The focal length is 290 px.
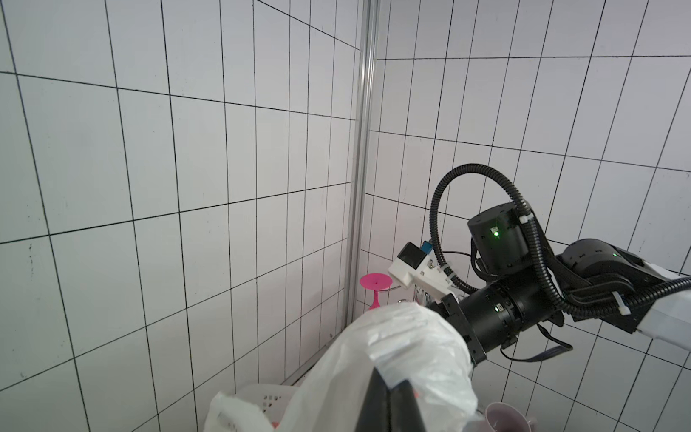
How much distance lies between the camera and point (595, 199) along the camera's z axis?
19.33 inches

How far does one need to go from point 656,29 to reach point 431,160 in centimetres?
42.8

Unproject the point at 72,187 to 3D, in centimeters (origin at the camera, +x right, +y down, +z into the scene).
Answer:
(-31.6, -3.2, 38.0)

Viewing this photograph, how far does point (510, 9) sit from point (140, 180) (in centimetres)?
69.2

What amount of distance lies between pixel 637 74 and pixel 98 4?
2.536 feet

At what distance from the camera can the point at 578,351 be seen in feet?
1.84

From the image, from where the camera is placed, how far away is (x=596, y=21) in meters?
0.44

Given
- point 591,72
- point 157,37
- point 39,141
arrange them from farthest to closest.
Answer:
point 591,72 → point 157,37 → point 39,141

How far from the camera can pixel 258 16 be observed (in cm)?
51.4

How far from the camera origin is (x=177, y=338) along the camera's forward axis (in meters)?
0.52

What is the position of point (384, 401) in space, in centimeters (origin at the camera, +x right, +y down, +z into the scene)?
(1.1, 4.6, 7.5)

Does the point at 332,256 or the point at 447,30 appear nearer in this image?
the point at 447,30

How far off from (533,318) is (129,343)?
1.798 ft

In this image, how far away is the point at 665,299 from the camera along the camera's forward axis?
225 mm

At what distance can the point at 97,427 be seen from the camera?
0.46m

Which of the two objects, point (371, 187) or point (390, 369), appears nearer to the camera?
point (390, 369)

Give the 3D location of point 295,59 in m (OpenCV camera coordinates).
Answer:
(-0.096, -0.298, 0.595)

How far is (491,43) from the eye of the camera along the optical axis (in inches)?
21.65

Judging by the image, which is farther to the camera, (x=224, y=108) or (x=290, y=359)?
(x=290, y=359)

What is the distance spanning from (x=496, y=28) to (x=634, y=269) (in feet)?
1.66

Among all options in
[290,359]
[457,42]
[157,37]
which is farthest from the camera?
[290,359]

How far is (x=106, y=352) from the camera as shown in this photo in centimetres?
44.4

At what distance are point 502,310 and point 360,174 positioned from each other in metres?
0.57
